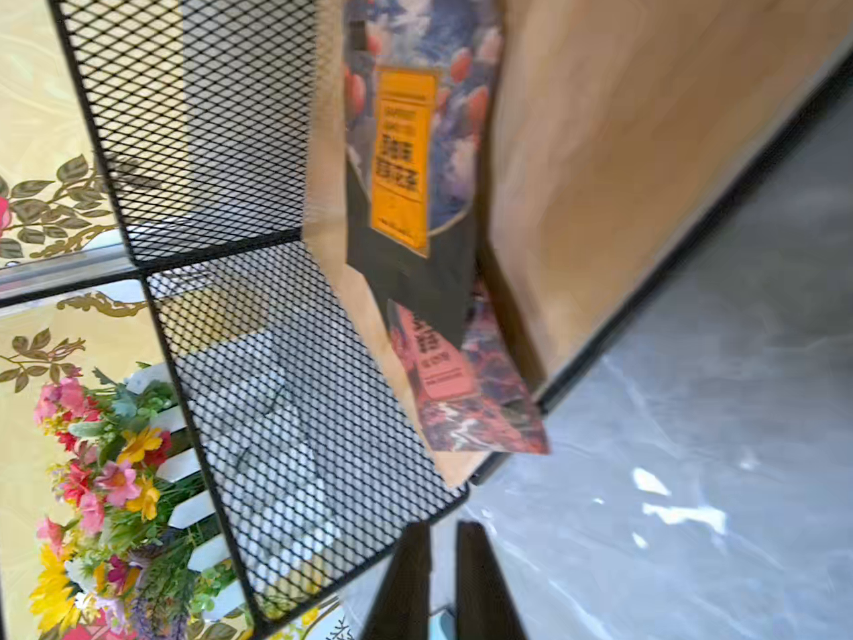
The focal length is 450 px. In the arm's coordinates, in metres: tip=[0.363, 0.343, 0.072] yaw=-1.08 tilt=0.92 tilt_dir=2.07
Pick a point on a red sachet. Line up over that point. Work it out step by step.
Red sachet: pixel (471, 414)
Going straight down, the gripper lands at: (618, 409)
Error right in the image: about -0.043 m
Error up in the image: about -0.023 m
Image right, in the arm's axes = (cos(yaw), sin(yaw)) = (cos(-1.08), sin(-1.08)) = (0.471, -0.882)
Image up, in the arm's axes = (-sin(yaw), cos(yaw)) = (0.882, 0.471)
Move = error right * image right + error up * image up = -0.043 * (0.471, -0.882) + (-0.023) * (0.882, 0.471) = (-0.041, 0.027) m
Target = tip + move = (0.363, 0.343) + (-0.041, 0.027) = (0.322, 0.370) m
Distance to move = sqrt((-0.041)^2 + 0.027^2) = 0.049 m
Already lined up (within 0.02 m)? 0.049 >= 0.02, so no
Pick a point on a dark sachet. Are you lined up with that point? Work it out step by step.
Dark sachet: pixel (416, 149)
Going straight down, the gripper lands at: (618, 409)
Error right in the image: about -0.067 m
Error up in the image: about 0.061 m
Image right, in the arm's axes = (cos(yaw), sin(yaw)) = (cos(-1.08), sin(-1.08)) = (0.471, -0.882)
Image up, in the arm's axes = (-sin(yaw), cos(yaw)) = (0.882, 0.471)
Move = error right * image right + error up * image up = -0.067 * (0.471, -0.882) + 0.061 * (0.882, 0.471) = (0.022, 0.088) m
Target = tip + move = (0.363, 0.343) + (0.022, 0.088) = (0.385, 0.431) m
Distance to move = sqrt(0.022^2 + 0.088^2) = 0.091 m
Lined up (within 0.02 m)? 0.091 >= 0.02, so no
